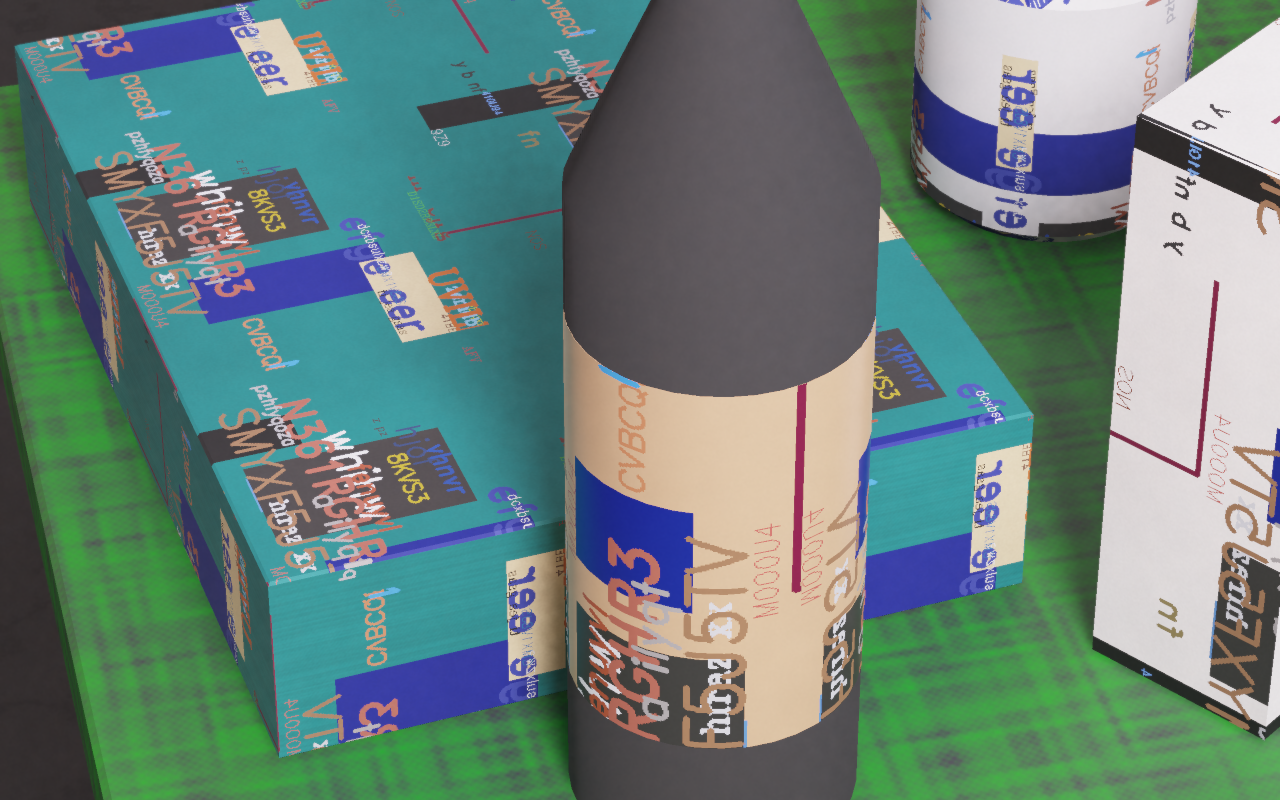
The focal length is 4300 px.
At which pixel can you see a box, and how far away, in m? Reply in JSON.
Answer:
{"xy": [409, 341], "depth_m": 1.186}

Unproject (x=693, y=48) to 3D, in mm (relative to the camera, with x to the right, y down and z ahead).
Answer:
(12, -80, 982)

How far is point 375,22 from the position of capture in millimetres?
1320

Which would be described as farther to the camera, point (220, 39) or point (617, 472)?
point (220, 39)

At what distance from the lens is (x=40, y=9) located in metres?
3.02

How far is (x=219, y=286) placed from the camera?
3.959 ft

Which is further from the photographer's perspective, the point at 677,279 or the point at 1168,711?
the point at 1168,711

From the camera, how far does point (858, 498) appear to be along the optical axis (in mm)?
1060

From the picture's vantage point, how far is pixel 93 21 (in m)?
3.01

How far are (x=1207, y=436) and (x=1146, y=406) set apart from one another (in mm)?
19

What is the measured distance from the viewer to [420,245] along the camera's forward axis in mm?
1223

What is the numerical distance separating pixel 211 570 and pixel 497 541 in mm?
97

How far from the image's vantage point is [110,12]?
302.2cm

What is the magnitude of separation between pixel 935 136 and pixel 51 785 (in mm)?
1162

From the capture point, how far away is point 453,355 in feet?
3.87

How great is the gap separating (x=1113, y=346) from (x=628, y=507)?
0.29 metres

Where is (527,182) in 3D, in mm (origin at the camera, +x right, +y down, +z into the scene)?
(-33, -63, 1249)

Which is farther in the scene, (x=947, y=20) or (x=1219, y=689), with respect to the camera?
(x=947, y=20)
